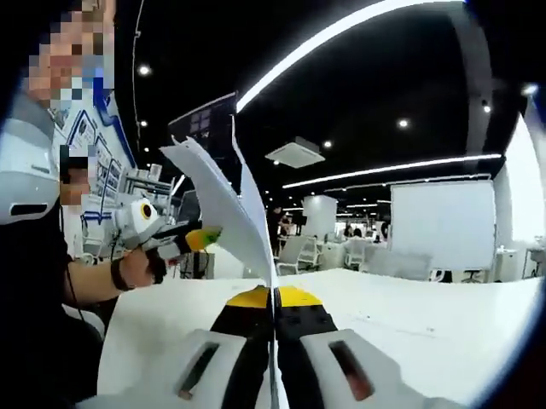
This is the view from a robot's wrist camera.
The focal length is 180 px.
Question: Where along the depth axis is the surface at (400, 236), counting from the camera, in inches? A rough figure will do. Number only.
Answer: 40

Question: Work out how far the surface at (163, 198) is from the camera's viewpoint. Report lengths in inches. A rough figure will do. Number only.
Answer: 170

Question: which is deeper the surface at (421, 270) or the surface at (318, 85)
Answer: surface at (318, 85)

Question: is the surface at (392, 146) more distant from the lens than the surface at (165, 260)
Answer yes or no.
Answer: yes

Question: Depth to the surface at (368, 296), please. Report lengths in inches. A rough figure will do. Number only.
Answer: 22

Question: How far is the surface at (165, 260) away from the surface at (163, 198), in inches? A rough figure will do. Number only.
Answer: 195

